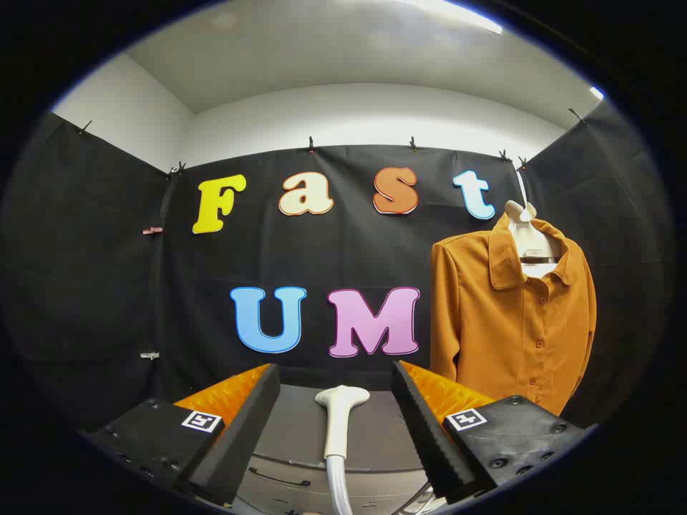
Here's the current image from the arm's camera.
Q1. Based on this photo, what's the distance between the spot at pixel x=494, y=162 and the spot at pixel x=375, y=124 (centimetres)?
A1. Around 70.5 centimetres

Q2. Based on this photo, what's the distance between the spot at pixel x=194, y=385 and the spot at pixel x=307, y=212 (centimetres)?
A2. Around 112.2 centimetres

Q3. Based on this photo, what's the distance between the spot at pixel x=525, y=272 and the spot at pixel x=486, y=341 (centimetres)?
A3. Around 16.8 centimetres

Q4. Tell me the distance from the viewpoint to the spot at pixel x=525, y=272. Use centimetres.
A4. Around 34.5 centimetres

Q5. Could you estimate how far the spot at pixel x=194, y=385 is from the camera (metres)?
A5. Around 0.815 metres

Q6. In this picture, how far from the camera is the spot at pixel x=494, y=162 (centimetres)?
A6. Around 100.8 centimetres

